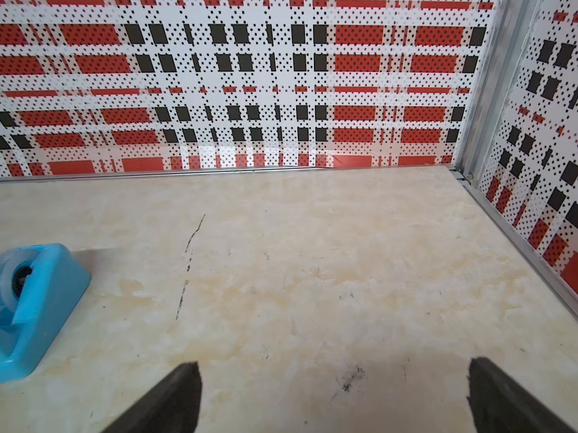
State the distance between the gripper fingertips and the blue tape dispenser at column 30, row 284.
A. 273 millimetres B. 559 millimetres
A
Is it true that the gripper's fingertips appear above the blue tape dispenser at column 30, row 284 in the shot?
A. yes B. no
B
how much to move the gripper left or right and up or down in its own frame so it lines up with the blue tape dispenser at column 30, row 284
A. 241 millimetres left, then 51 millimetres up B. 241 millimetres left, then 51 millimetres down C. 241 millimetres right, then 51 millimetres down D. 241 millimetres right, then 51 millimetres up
B
